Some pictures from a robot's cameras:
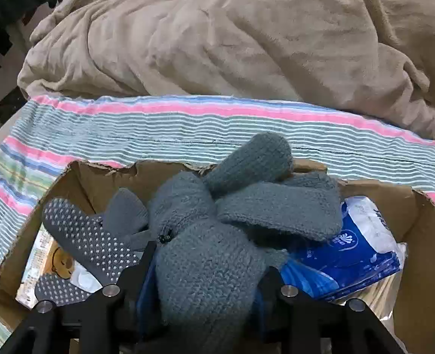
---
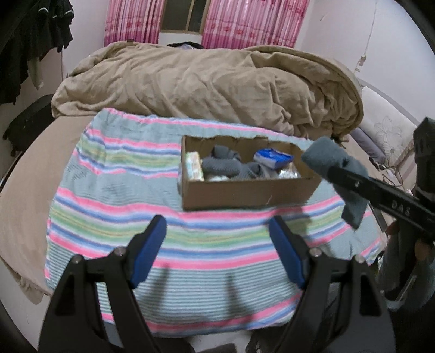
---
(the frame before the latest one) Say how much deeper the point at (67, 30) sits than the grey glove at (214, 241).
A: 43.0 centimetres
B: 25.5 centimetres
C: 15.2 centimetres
B

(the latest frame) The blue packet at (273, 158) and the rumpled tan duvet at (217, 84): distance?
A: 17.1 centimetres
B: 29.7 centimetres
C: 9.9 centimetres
B

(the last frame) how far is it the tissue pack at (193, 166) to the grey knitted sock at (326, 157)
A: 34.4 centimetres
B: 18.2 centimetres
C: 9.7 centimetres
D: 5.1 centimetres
B

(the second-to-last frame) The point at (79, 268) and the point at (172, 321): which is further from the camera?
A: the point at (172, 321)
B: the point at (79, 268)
B

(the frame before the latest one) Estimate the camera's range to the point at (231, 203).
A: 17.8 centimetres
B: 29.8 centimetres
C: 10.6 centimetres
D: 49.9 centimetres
C

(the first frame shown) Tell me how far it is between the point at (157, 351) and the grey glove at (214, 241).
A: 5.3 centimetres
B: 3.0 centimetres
A

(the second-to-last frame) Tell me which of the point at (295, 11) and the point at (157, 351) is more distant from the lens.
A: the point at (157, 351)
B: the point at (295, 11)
B

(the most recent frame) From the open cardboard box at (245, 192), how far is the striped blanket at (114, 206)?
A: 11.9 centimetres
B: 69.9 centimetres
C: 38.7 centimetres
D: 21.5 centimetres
D

